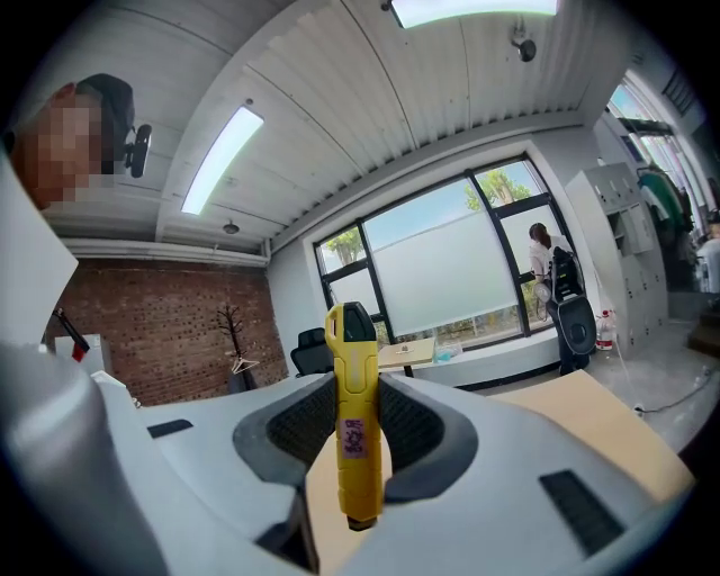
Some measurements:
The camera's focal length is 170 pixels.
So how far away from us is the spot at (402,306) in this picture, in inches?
about 84.6 inches
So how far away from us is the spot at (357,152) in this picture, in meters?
about 1.520 meters
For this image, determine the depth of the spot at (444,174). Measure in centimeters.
about 168.6 centimeters
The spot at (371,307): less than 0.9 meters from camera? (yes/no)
no
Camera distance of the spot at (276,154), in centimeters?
about 128.6 centimeters
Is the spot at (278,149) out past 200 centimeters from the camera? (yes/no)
no
